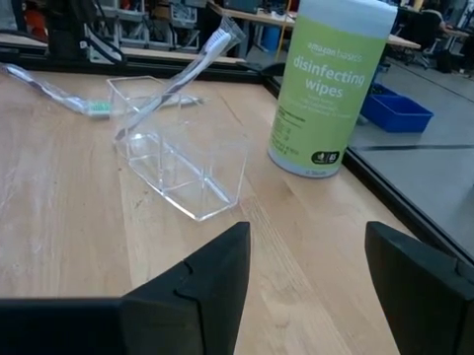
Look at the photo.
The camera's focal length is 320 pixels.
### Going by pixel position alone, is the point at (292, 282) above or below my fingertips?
Below

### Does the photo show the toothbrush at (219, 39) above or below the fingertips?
Above

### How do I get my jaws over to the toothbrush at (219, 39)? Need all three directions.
Left by 7.1 centimeters, up by 7.5 centimeters and forward by 26.7 centimeters

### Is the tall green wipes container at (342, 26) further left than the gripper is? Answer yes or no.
No

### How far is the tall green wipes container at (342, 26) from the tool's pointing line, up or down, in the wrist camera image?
Up by 8.8 centimeters

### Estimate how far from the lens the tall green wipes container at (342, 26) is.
Approx. 31.7 centimeters

